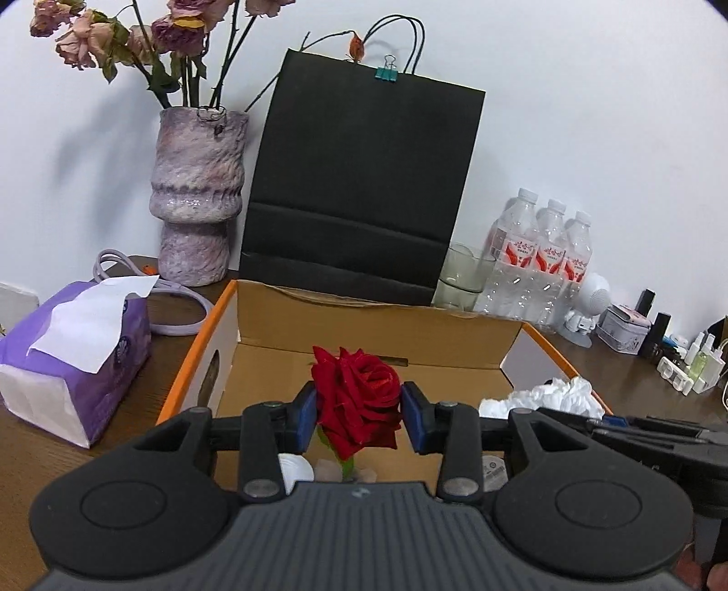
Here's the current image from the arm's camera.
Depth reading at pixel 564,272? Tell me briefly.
About 49.9 centimeters from the camera.
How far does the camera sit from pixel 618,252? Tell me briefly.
54.2 centimeters from the camera.
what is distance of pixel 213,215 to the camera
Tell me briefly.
Estimated at 38.3 centimeters.
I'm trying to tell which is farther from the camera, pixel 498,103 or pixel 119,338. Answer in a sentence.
I'd go with pixel 498,103.
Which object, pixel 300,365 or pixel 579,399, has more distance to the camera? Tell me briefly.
Pixel 300,365, by depth.
